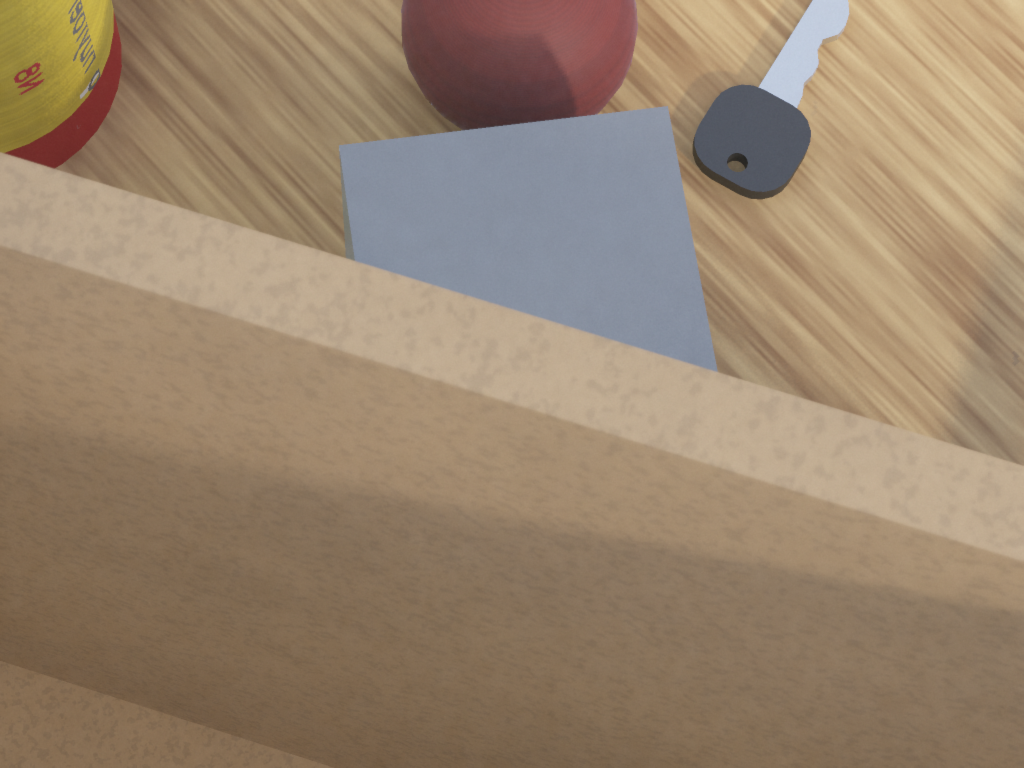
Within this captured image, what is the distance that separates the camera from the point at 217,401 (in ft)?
0.83

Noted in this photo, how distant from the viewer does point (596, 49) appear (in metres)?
0.44

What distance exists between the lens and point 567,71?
0.44m

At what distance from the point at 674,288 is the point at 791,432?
182 millimetres

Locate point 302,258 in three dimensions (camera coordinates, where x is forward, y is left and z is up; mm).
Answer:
(230, 19, 12)

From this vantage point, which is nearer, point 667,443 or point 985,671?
point 667,443

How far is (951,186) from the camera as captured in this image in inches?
18.78

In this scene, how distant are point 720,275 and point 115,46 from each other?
0.402 ft

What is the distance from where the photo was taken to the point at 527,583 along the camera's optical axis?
281 mm

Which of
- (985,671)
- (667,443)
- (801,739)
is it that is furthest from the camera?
(801,739)

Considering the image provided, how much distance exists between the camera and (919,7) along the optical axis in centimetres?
49.0

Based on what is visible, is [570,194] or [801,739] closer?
[801,739]

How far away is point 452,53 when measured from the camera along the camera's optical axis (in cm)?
44.3

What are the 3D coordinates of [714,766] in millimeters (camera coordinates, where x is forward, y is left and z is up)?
(339, -28, -52)

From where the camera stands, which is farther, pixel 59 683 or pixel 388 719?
pixel 59 683

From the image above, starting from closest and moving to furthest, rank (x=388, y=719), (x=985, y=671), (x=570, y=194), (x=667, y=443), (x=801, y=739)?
(x=667, y=443) < (x=985, y=671) < (x=801, y=739) < (x=388, y=719) < (x=570, y=194)

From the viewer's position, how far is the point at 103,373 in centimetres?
25.7

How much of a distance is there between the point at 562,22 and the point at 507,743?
0.14m

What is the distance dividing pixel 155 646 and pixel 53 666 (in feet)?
0.17

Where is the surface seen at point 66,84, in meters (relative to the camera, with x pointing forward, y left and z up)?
(0.448, 0.081, 0.054)

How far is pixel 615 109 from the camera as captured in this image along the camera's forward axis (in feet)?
1.57

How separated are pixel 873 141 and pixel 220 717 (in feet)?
0.55

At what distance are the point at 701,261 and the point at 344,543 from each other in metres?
0.19
